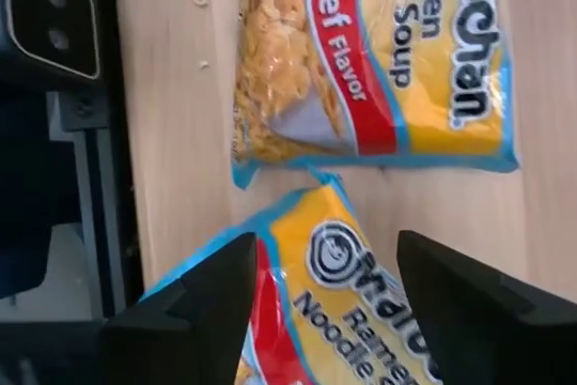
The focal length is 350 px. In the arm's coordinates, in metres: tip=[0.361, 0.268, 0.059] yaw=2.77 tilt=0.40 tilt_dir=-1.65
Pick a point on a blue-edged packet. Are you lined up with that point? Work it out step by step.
Blue-edged packet: pixel (340, 299)
Where the gripper would land: (330, 246)
Offset right in the image: about 0.004 m
Offset up in the image: about -0.018 m
Image right, in the arm's axes = (cos(yaw), sin(yaw)) = (cos(2.77), sin(2.77)) = (-0.932, 0.363)
Image up, in the arm's axes = (-sin(yaw), cos(yaw)) = (-0.363, -0.932)
Move = offset right * image right + offset up * image up = 0.004 * (-0.932, 0.363) + (-0.018) * (-0.363, -0.932) = (0.003, 0.018) m
New position = tip + move = (0.361, 0.268) + (0.003, 0.018) = (0.364, 0.286) m
Distance to move = sqrt(0.003^2 + 0.018^2) = 0.018 m
Lined up (within 0.02 m)? 0.018 < 0.02, so yes
